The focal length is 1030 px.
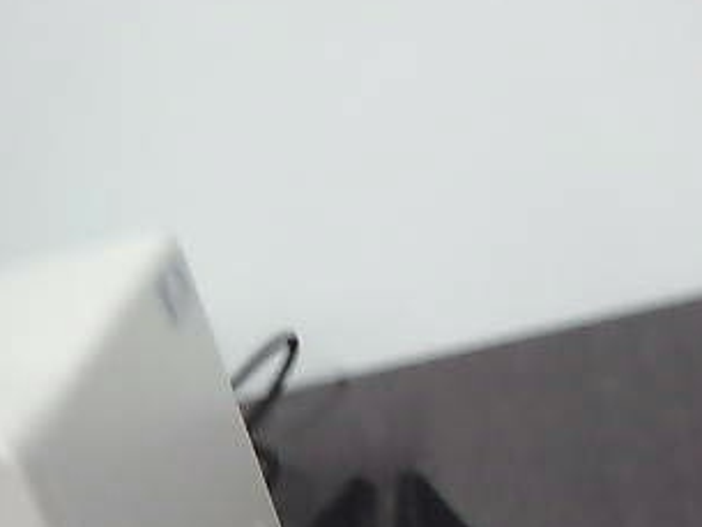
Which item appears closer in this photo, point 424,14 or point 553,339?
point 424,14

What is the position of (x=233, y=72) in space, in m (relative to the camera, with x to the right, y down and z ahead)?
(-0.080, -0.131, 0.710)

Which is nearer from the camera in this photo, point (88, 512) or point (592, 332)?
point (88, 512)

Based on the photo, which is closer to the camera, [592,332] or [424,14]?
[424,14]

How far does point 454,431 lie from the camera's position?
0.657 metres

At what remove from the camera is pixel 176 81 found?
71.5 centimetres

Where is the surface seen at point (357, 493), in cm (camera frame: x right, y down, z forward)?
(0.1, 2.6, 11.6)

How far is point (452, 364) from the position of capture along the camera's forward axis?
0.754 m

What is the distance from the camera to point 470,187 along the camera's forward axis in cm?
72.3

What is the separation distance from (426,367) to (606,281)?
0.472 feet

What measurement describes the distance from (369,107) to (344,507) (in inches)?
24.17

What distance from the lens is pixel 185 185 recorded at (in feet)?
2.430

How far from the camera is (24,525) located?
30.4 cm

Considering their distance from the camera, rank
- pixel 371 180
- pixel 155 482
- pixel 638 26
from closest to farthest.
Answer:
pixel 155 482, pixel 638 26, pixel 371 180

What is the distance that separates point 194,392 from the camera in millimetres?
451

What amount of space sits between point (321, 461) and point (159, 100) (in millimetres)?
271

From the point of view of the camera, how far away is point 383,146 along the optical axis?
2.356ft

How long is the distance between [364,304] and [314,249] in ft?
0.183

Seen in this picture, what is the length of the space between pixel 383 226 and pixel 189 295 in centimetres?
28.2

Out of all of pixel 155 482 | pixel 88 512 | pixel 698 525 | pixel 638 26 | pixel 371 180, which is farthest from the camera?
pixel 371 180

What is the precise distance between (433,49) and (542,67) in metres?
0.073

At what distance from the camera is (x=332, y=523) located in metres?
0.108

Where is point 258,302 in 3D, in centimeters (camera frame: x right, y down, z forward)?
(-6.8, 2.9, 76.7)
